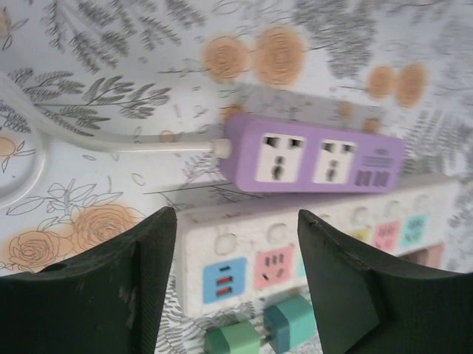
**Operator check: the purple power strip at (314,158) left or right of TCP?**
right

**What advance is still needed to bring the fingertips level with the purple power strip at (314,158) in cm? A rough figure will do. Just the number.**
6

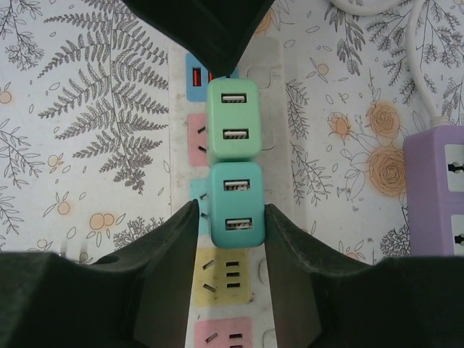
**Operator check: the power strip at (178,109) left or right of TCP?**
left

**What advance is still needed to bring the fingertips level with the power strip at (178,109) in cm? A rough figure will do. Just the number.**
7

